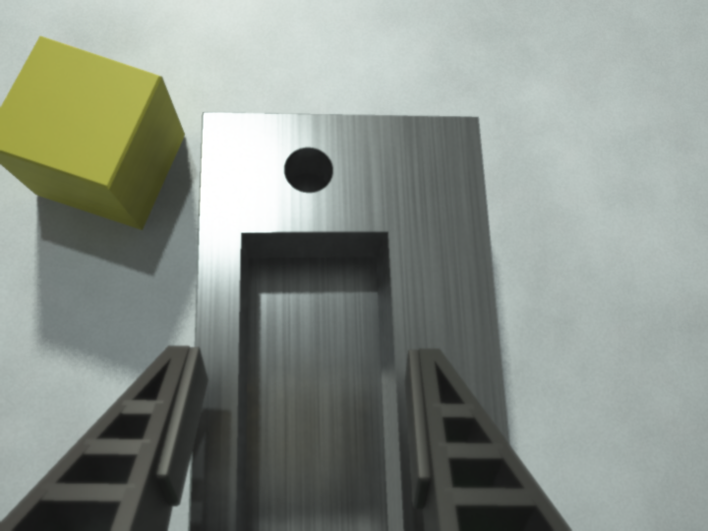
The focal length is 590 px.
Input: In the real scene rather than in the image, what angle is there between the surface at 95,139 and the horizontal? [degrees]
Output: 0°
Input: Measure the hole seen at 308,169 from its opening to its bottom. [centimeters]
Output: 1.8 centimeters
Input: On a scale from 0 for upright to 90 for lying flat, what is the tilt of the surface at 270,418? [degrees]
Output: 90°
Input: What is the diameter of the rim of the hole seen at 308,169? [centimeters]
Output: 1.4 centimeters
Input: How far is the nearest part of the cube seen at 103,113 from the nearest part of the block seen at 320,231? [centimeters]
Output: 1.2 centimeters
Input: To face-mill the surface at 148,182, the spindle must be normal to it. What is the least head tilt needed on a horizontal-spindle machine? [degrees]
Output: 0°
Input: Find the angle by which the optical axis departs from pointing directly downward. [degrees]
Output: 16°
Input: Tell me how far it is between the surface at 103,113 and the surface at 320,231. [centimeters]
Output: 6.6 centimeters
